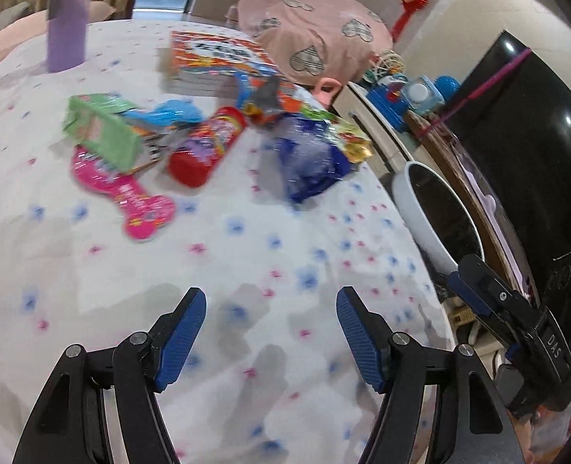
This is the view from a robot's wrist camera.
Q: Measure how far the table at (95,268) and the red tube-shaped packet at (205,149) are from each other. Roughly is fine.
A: about 11 centimetres
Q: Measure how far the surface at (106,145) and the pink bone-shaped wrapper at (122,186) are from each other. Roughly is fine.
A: about 3 centimetres
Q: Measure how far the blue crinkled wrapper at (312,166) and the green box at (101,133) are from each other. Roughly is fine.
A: about 16 centimetres
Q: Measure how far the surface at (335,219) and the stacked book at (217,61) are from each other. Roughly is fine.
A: about 24 centimetres
